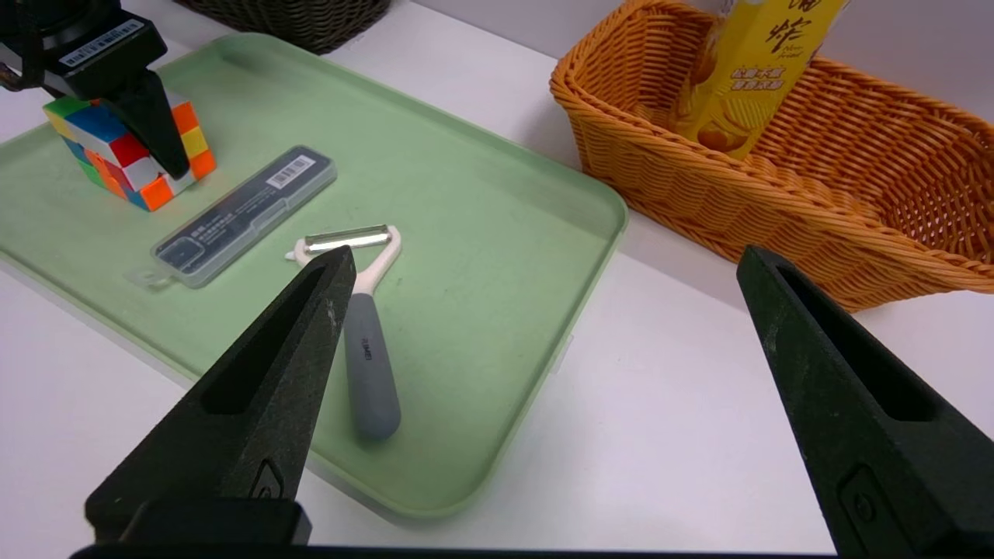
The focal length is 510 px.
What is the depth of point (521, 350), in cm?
29.6
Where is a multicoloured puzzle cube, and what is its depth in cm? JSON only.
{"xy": [129, 147], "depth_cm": 28.9}
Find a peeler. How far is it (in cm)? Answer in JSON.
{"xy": [366, 333], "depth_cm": 26.7}
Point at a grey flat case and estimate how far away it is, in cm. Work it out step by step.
Pixel: (244, 213)
Edge pixels: (170, 272), (329, 157)
Size in pixels = √((329 - 170)² + (272 - 157)²) = 196 px
Actual size ≈ 12.4 cm
Distance = focal length × actual size / size in pixels = 510 × 12.4 / 196 = 32.3 cm
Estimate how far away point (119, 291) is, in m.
0.287
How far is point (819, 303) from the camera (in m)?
0.092
